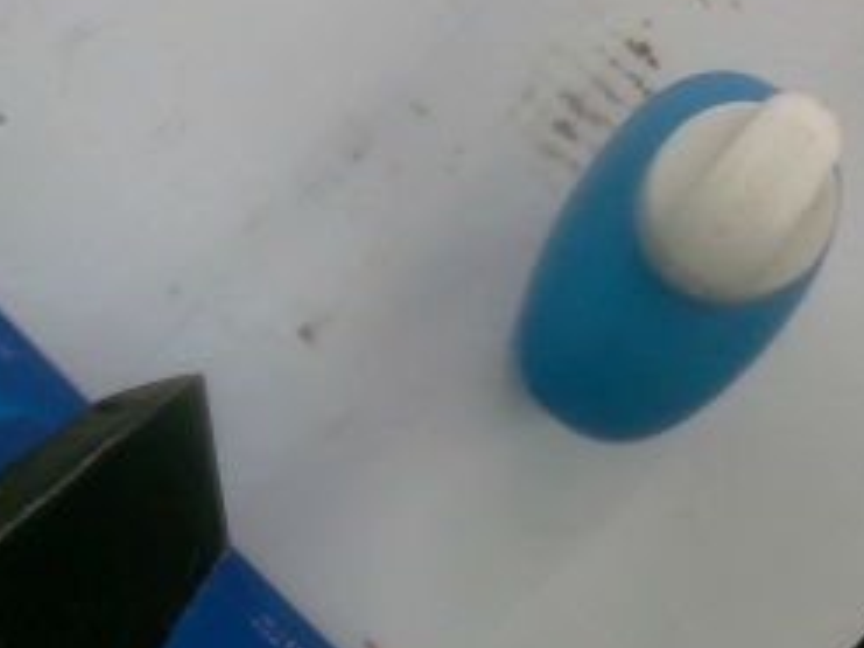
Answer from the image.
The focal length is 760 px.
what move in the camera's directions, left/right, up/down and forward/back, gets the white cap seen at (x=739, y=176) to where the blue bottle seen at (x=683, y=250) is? Left: 0.8 cm / down: 1.1 cm / forward: 0.7 cm
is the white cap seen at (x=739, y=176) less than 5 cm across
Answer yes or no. Yes
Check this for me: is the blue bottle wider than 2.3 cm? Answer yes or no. Yes
